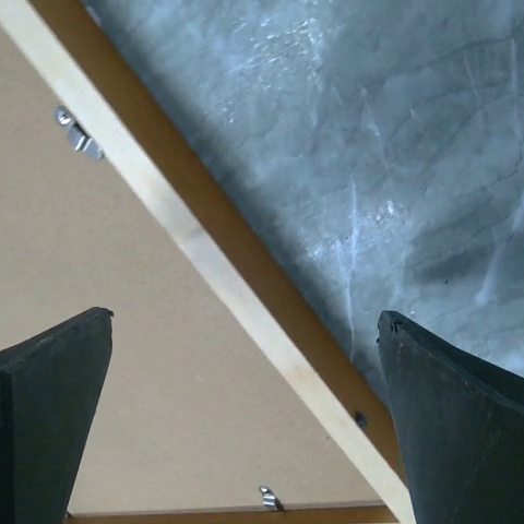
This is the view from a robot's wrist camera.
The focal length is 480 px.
side offset the small metal clip seen at (270, 499): 0.01m to the right.
